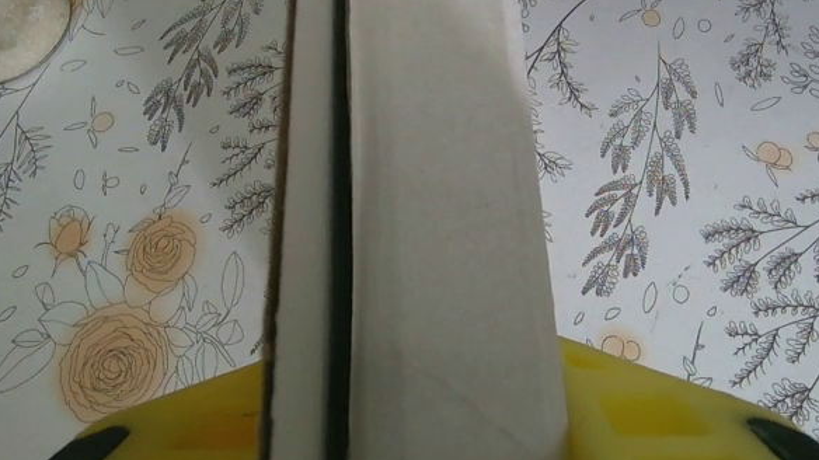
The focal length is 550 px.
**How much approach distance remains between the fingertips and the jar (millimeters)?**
~156 millimetres

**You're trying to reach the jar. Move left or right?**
left

